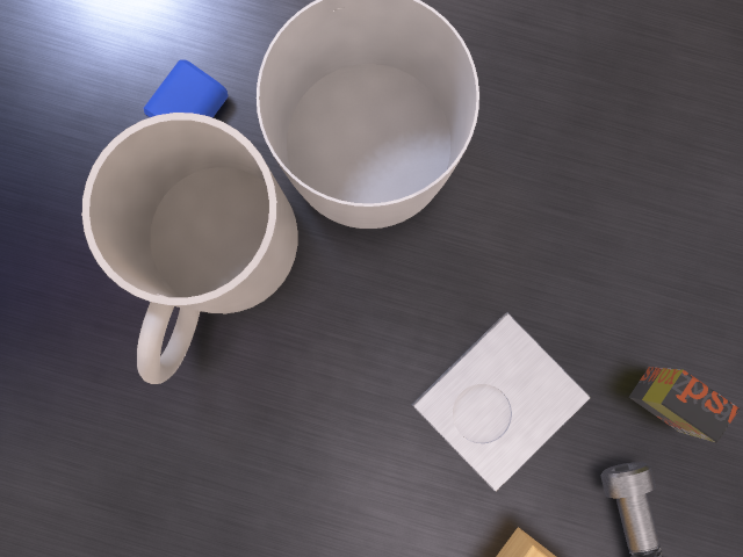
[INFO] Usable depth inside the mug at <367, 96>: 9 centimetres
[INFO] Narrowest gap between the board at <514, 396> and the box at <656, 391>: 2 centimetres
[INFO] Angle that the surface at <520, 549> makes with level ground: 90°
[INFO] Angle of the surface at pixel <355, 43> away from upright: 2°
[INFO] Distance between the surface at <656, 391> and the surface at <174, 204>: 26 centimetres
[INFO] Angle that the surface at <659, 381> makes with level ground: 90°
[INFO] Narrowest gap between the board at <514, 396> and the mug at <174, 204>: 9 centimetres
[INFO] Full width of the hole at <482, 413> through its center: 3 centimetres
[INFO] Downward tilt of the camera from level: 86°
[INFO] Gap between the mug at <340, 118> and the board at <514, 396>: 7 centimetres
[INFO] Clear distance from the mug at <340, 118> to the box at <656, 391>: 14 centimetres
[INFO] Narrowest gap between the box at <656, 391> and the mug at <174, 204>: 19 centimetres
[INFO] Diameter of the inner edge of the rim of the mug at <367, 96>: 9 centimetres
